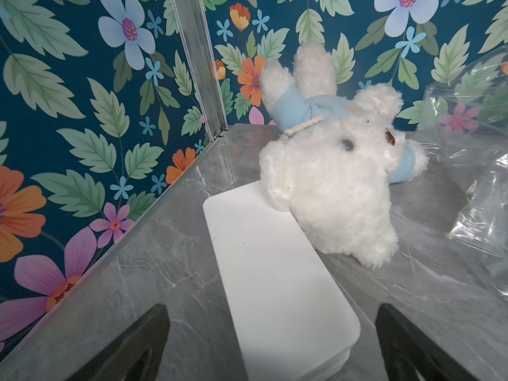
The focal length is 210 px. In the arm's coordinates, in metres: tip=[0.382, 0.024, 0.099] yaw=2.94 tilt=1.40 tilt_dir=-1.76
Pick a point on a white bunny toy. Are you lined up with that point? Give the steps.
White bunny toy: at (340, 152)
Spot straight below the gripper: (281, 348)
Error right in the picture ≈ 0.054 m
Error up in the picture ≈ 0.114 m
Picture right, in the arm's axes = (cos(yaw), sin(yaw)) = (cos(2.94), sin(2.94)) = (-0.980, 0.200)
Picture up, in the arm's axes = (-sin(yaw), cos(yaw)) = (-0.200, -0.980)
Move = error right * picture right + error up * picture up = 0.054 * (-0.980, 0.200) + 0.114 * (-0.200, -0.980) = (-0.076, -0.101) m
Target = tip + move = (0.382, 0.024) + (-0.076, -0.101) = (0.306, -0.077) m
Length of the move = sqrt((-0.076)^2 + (-0.101)^2) = 0.126 m
Lined up (within 0.02 m)? 0.126 >= 0.02, so no
